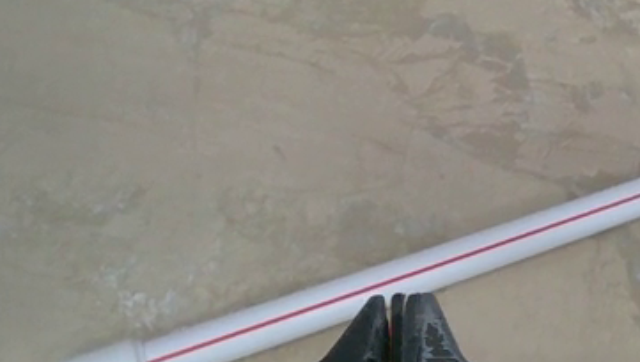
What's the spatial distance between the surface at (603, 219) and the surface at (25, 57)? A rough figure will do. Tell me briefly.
Looks like 0.37 m.
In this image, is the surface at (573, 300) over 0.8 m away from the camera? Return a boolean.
false
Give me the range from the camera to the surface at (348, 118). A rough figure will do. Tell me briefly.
It's roughly 0.50 m from the lens.
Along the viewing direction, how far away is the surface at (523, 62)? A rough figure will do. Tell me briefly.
0.53 m from the camera.
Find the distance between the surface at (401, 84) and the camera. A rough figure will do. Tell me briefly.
I'd estimate 0.51 m.
